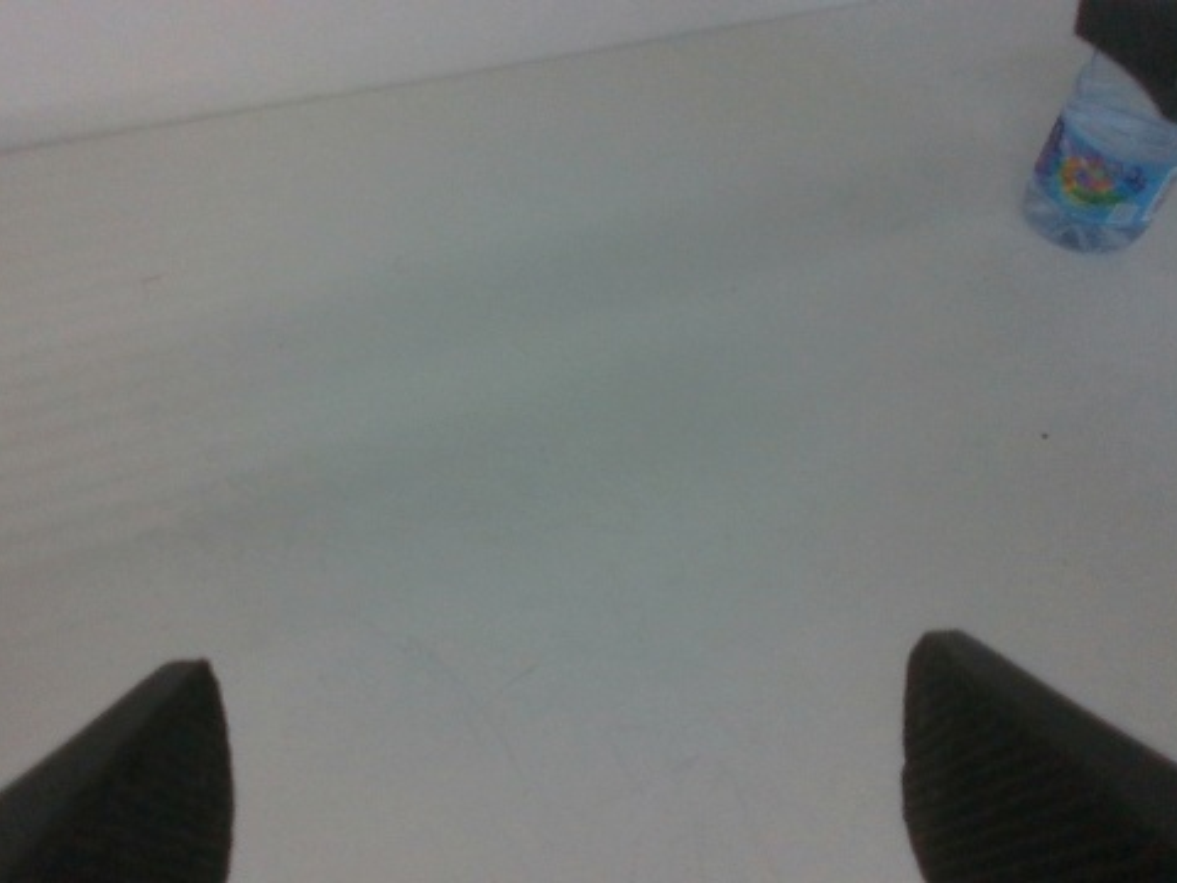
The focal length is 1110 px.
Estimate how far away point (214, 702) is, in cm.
10.9
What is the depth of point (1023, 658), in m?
0.42
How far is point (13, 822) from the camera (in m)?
0.08
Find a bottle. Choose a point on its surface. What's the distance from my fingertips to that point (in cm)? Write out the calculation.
Where the fingertips would meet: pixel (588, 714), depth ≈ 11.9 cm
Bottle: pixel (1116, 155), depth ≈ 53.0 cm
Ahead = object depth − fingertip depth = 53.0 − 11.9 = 41.1 cm
Right of the fingertips ≈ 26.4 cm
Down from the fingertips ≈ -16.7 cm
Straight-line distance = √(ahead² + right² + down²) = √(41.1² + 26.4² + (-16.7)²) = 51.6 cm
